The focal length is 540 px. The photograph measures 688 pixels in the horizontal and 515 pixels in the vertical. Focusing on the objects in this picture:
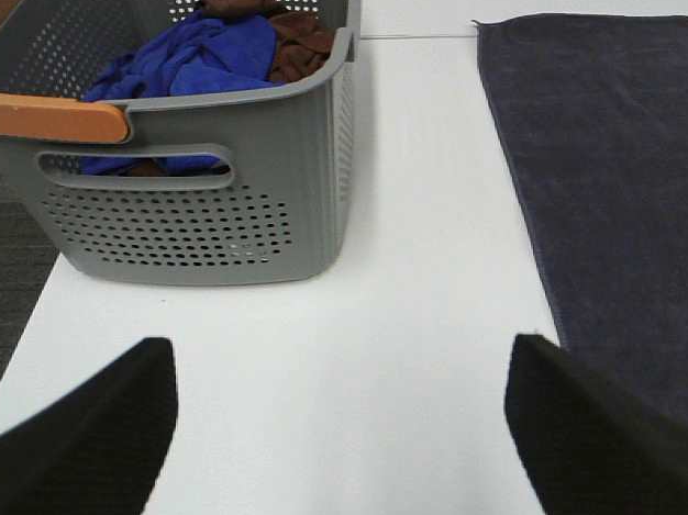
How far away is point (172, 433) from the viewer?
119 millimetres

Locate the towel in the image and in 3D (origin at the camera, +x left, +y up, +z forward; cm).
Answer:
[607, 169], at (-24.9, 8.3, 51.5)

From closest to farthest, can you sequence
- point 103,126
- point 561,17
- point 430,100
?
1. point 103,126
2. point 430,100
3. point 561,17

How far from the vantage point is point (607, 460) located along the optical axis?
0.275 feet

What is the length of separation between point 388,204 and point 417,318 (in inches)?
4.87

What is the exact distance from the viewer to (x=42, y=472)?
0.070 m

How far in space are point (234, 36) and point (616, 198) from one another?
1.328 feet

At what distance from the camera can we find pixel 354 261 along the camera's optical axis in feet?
1.495

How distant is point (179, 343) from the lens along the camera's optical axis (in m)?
0.414

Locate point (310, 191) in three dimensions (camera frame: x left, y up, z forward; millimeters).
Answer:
(23, 44, 362)

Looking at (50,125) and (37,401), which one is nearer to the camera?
(50,125)

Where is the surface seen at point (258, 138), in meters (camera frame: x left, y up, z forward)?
(0.050, 0.070, 0.316)

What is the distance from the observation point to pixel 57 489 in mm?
73

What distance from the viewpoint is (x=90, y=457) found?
0.083 m

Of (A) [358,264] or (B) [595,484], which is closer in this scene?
(B) [595,484]

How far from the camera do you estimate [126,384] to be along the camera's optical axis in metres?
0.095

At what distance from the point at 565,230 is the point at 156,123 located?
0.343 meters

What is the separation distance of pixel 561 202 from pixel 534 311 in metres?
0.125
